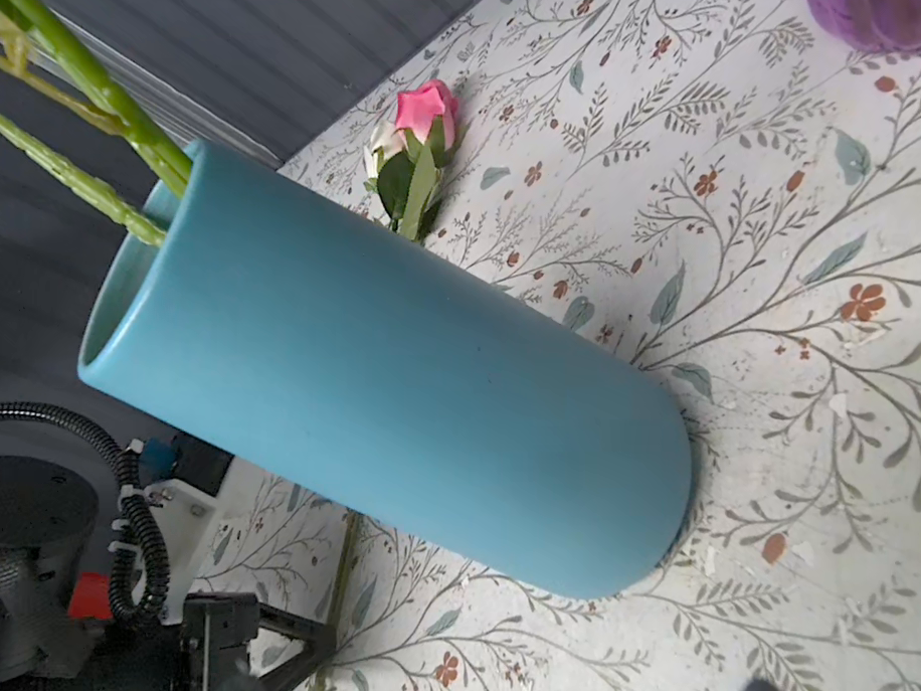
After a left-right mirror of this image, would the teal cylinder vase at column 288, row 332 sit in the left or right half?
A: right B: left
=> A
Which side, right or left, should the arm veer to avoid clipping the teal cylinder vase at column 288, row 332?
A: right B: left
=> A
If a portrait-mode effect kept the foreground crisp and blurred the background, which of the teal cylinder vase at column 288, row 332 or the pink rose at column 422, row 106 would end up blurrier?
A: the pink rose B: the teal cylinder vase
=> A
